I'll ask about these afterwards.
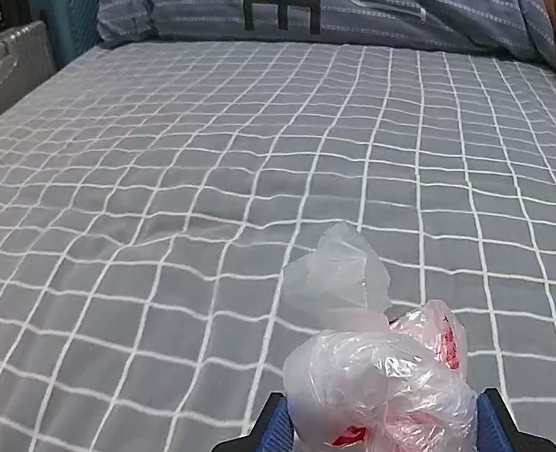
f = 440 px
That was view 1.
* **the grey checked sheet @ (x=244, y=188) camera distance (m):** 0.398
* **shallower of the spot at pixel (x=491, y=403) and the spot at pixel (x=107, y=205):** spot at pixel (x=491, y=403)
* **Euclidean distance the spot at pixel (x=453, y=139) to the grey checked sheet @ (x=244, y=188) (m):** 0.250
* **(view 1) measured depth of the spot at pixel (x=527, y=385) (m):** 0.217
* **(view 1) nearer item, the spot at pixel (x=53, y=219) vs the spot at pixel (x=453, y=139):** spot at pixel (x=53, y=219)
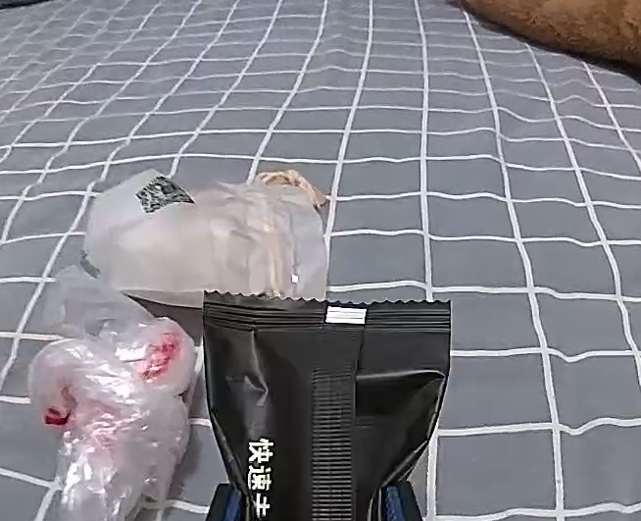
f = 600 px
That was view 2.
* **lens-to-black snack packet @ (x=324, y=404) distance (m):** 0.122
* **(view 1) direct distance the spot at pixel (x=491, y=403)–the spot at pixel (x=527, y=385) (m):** 0.165
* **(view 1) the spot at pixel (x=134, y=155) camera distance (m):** 0.477
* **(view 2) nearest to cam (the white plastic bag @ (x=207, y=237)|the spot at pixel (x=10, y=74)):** white plastic bag @ (x=207, y=237)
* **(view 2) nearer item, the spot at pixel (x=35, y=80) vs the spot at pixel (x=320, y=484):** spot at pixel (x=320, y=484)
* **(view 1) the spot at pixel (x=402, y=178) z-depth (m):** 0.398
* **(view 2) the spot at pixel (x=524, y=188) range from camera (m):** 0.338
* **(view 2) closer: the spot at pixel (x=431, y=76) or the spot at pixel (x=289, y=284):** spot at pixel (x=289, y=284)
